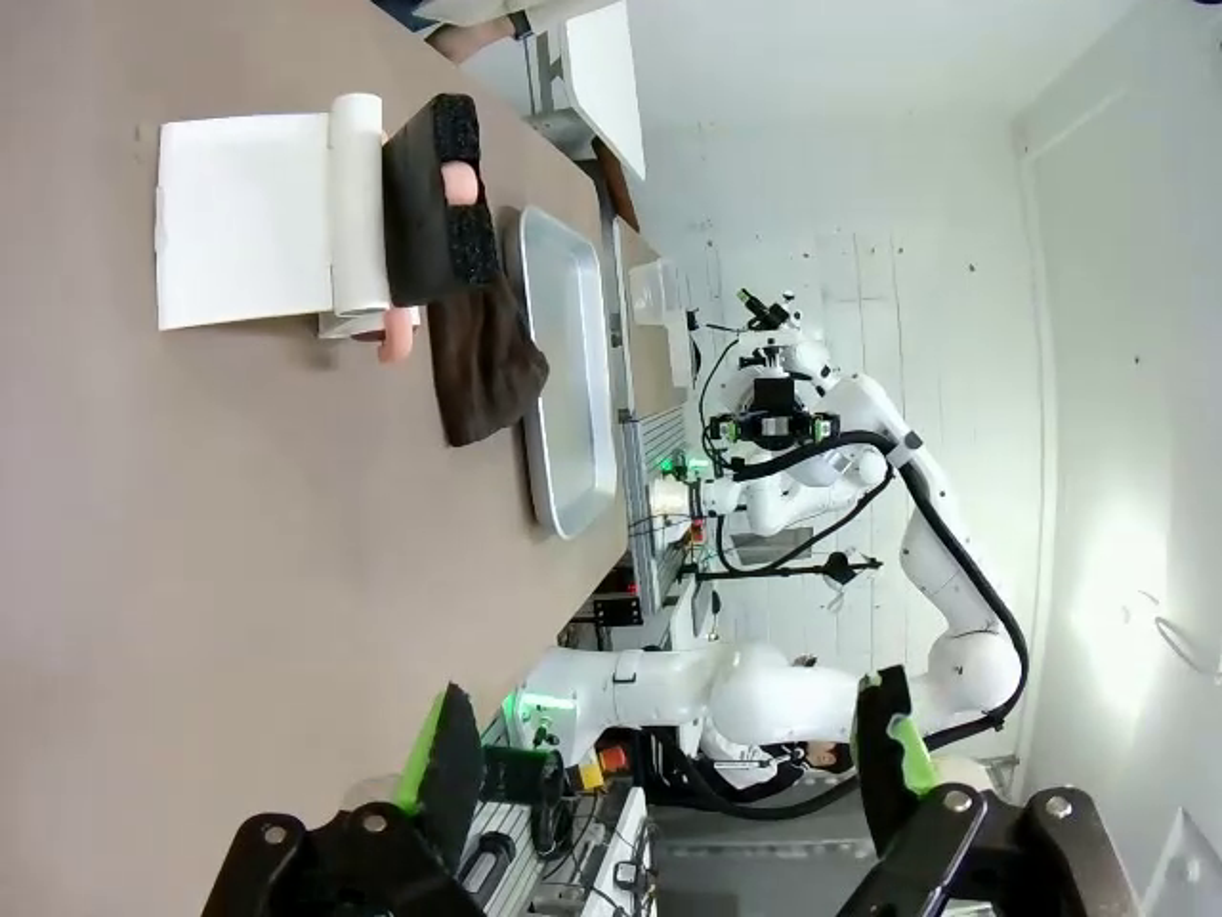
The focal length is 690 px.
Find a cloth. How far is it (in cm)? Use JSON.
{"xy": [489, 371], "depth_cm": 59.0}
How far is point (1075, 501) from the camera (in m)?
3.06
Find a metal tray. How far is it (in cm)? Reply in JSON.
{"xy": [548, 258], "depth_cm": 81.3}
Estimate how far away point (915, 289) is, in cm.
351.9
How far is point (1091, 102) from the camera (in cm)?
233.4
